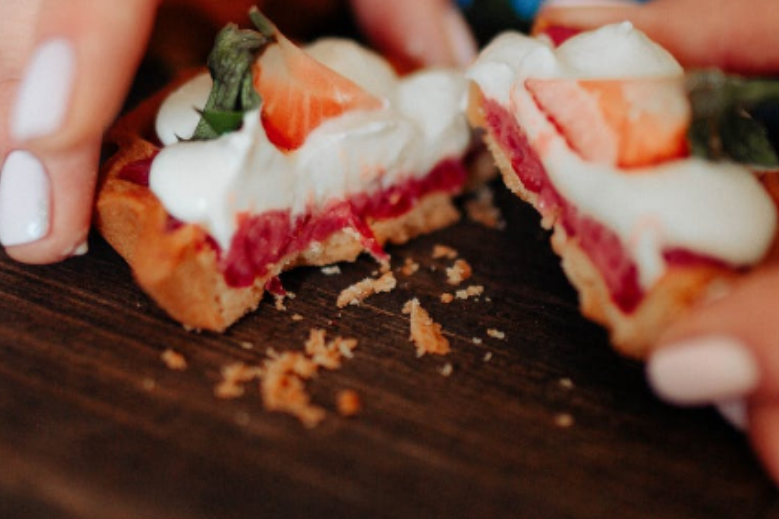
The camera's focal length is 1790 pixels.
Estimate the true distance between the mint leaf garnish near x=230, y=81 and point x=730, y=354. [centimetres] No need to be exact.
10 cm.
What distance separates the mint leaf garnish near x=230, y=81 from the camera in centimetres? No need to be exact.
32 cm.
Quick check: how far is point x=301, y=331 from point x=657, y=134 in centimetres? No need to be exact.
7 cm.
Of point x=510, y=373 and point x=730, y=354, which one is farther from the camera?
Point x=510, y=373.
How far back from the lens is point x=657, y=134 in centimetres? No need to be exact.
30 cm.
what depth is point x=301, y=331 at
[centimetres] No need to be exact.
32 cm.
